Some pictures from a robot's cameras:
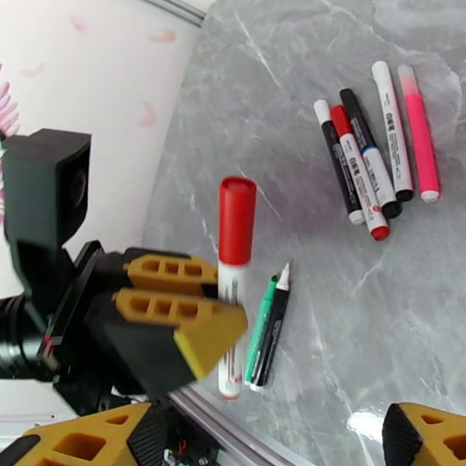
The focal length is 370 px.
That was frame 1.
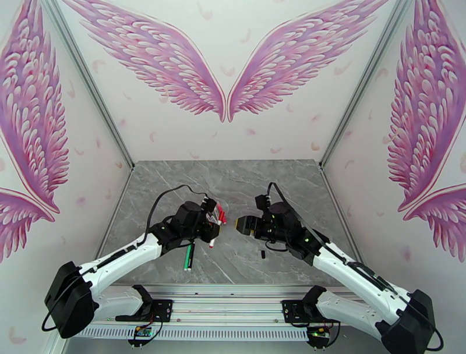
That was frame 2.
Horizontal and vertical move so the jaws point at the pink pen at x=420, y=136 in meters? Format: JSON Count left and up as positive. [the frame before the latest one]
{"left_m": -0.121, "up_m": 0.033}

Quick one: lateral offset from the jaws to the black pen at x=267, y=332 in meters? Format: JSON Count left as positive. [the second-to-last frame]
{"left_m": 0.007}

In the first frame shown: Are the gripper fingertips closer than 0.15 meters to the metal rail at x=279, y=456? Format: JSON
{"value": false}

